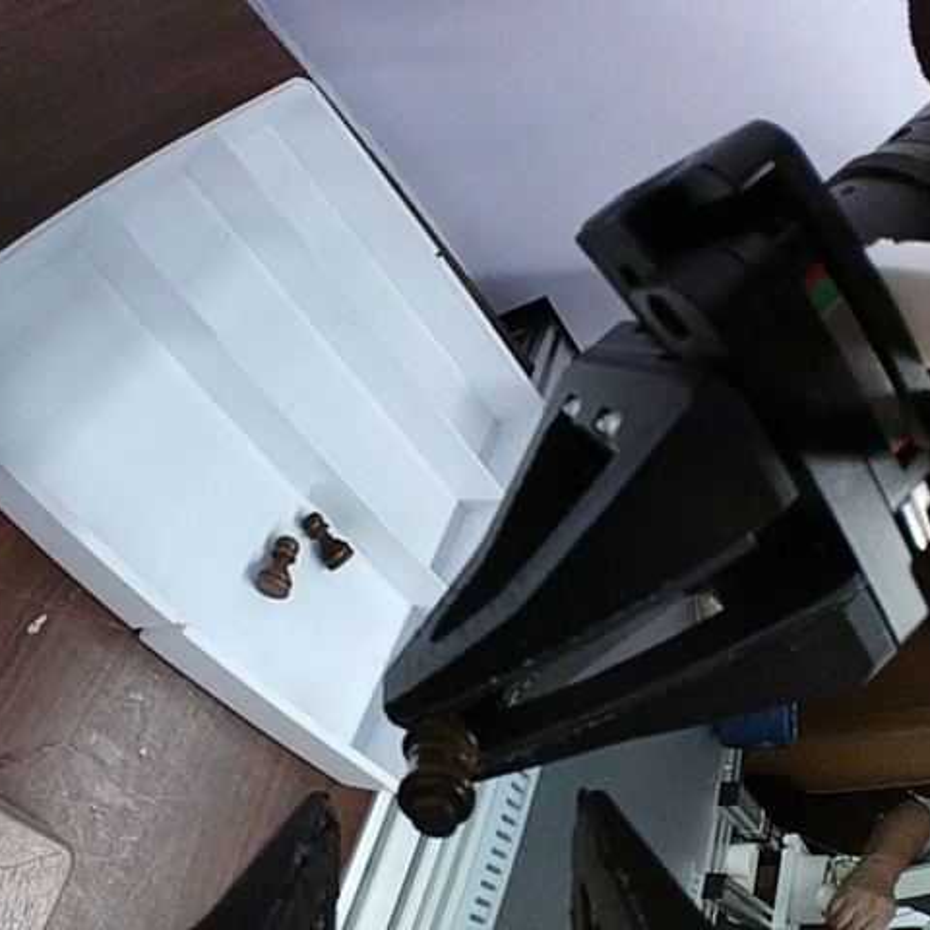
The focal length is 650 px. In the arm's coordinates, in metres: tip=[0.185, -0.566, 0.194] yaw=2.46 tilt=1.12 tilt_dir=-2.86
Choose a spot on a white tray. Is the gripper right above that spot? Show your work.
White tray: at (237, 320)
Going straight down, the gripper lands at: (458, 822)
Offset right in the picture ~ 0.032 m (measured parallel to the ground, though from here the point appears left of the landing spot)
Offset up in the picture ~ 0.200 m
Picture right, in the arm's axes = (cos(yaw), sin(yaw)) = (cos(2.46), sin(2.46)) = (-0.777, 0.630)
Picture up, in the arm's axes = (-sin(yaw), cos(yaw)) = (-0.630, -0.777)
Move = offset right * picture right + offset up * picture up = 0.032 * (-0.777, 0.630) + 0.200 * (-0.630, -0.777) = (-0.151, -0.135) m
Target = tip + move = (0.185, -0.566) + (-0.151, -0.135) = (0.034, -0.701) m
Distance to move = sqrt((-0.151)**2 + (-0.135)**2) = 0.203 m
Lined up (within 0.02 m)? 0.203 >= 0.02, so no
